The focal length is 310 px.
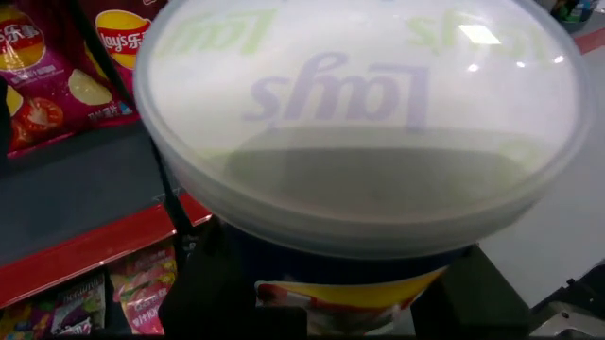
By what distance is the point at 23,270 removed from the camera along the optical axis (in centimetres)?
29.6

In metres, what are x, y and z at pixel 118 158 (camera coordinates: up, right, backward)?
(0.023, -0.234, -0.387)

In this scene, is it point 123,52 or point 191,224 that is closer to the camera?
point 123,52

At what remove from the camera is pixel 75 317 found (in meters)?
0.639

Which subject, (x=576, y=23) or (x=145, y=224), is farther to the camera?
(x=576, y=23)

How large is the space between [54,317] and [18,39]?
0.576 metres

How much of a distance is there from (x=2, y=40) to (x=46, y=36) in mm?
41

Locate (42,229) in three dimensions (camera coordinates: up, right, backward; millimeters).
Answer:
(-55, -272, -317)

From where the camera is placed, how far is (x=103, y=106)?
41.2 cm

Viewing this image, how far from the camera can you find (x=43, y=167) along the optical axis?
387 millimetres

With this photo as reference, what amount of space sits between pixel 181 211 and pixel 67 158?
0.190 metres

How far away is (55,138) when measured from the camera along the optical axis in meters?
0.412

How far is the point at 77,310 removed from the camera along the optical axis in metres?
0.652

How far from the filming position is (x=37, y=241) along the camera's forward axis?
306 mm

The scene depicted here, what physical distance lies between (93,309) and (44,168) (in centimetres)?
41.5

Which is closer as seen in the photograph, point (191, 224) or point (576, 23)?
point (191, 224)

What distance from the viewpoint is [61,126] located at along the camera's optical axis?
1.319 ft

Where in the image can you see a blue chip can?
(359, 123)
